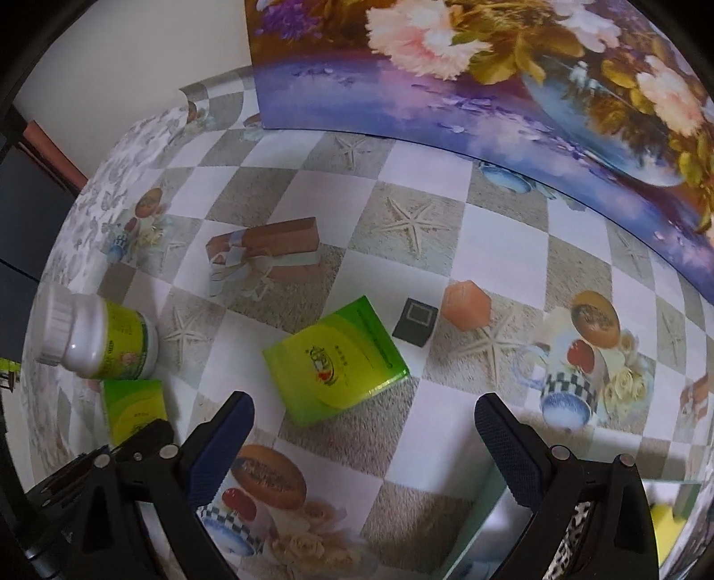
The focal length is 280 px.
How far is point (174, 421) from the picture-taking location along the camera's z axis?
154 millimetres

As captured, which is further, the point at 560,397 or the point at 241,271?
the point at 241,271

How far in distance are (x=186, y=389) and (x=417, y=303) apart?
0.17 metres

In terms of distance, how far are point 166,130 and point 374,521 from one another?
53.3cm

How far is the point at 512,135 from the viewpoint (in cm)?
15.2

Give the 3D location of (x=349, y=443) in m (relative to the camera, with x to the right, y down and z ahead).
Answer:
(-0.007, 0.072, 0.141)

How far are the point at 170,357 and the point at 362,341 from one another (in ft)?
0.49

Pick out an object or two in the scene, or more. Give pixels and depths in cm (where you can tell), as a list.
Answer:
- pale wall [134,67]
- table [446,214]: 17.2 cm
- floral painting [513,67]
- box [335,362]: 13.1 cm

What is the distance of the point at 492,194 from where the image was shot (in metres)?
0.17

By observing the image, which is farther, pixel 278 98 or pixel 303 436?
pixel 278 98

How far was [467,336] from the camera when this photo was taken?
0.491ft

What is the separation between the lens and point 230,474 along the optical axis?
141 millimetres

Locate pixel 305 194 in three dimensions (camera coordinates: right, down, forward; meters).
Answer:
(-0.042, -0.090, 0.189)

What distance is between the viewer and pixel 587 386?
0.13m

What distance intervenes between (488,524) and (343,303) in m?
0.17

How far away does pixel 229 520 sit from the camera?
13.1 cm

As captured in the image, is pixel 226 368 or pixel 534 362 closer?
pixel 534 362

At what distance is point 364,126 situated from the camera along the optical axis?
7.59 inches
